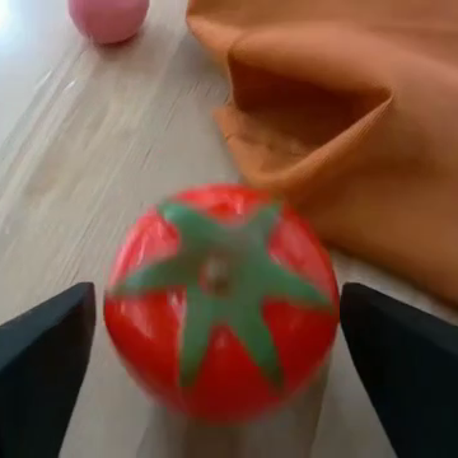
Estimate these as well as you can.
If someone said the green calyx is nearer the camera than the pink ball, would they be right or wrong? Answer: Right
Should a gripper that must stay clear of the red toy tomato at (222,298) avoid moving left from the pink ball, as seen by the camera? Answer: No
If this photo were flipped upside down, would the green calyx appear below the pink ball? Answer: No
If the pink ball tows the red toy tomato at (222,298) behind it, which way is the pair heading in the image, right or left? Answer: Left
Were both items moved onto the same ray from the camera without changing their distances, which would be the occluded one, the pink ball or the green calyx? Answer: The pink ball
